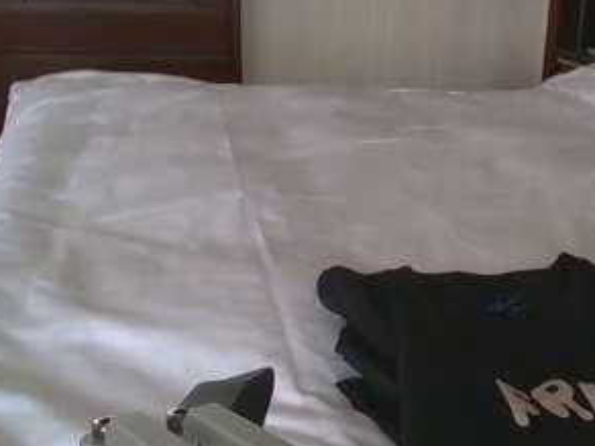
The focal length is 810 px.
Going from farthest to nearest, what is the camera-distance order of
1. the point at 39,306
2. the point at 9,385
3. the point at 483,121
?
1. the point at 483,121
2. the point at 39,306
3. the point at 9,385

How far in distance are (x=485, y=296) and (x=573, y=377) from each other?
14.6 cm

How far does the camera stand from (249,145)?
120.9 cm

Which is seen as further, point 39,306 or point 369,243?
point 369,243

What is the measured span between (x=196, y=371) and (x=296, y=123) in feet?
2.605

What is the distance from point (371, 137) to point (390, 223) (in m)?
0.382

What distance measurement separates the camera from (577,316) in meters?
0.699

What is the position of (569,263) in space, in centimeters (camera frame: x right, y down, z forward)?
(27.0, 4.1, 77.2)

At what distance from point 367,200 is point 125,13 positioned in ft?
7.614

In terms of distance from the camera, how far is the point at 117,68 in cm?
311.8

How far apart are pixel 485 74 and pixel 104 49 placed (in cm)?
183.7

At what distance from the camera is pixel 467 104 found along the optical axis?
5.369ft

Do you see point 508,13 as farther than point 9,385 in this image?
Yes

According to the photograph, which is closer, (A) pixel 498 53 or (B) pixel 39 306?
(B) pixel 39 306

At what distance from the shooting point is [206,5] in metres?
3.106

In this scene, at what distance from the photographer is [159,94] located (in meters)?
1.524

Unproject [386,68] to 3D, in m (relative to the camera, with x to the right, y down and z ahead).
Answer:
(0.429, -0.741, 3.810)

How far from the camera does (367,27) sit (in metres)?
3.727

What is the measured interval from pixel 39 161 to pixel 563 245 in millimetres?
731

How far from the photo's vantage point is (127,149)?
1.194 metres

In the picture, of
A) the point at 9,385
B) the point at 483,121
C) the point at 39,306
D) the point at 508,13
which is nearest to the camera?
the point at 9,385

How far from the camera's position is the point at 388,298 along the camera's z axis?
66.7 centimetres

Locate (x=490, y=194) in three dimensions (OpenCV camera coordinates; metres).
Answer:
(0.249, -0.037, 1.013)
